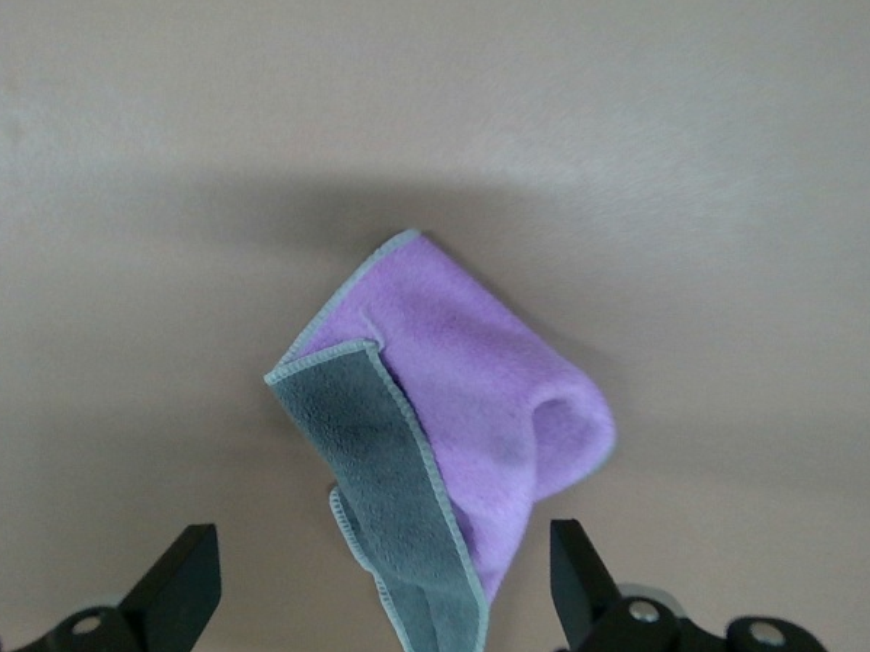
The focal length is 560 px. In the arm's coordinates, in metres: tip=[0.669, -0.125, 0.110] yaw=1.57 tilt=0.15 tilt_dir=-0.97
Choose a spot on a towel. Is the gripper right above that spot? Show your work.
Towel: pixel (443, 461)
Going straight down, the gripper lands at: (423, 419)
Gap right in the image ≈ 0.009 m
Gap up in the image ≈ -0.019 m
Image right, in the arm's axes = (cos(yaw), sin(yaw)) = (cos(1.57), sin(1.57)) = (0.001, 1.000)
Image up, in the arm's axes = (-sin(yaw), cos(yaw)) = (-1.000, 0.001)
Move = gap right × image right + gap up × image up = 0.009 × (0.001, 1.000) + (-0.019) × (-1.000, 0.001) = (0.019, 0.009) m
Target = tip + move = (0.669, -0.125) + (0.019, 0.009) = (0.688, -0.116) m
Length of the move = √(0.019² + 0.009²) = 0.021 m
Lined up (within 0.02 m)? 0.021 ≥ 0.02, so no
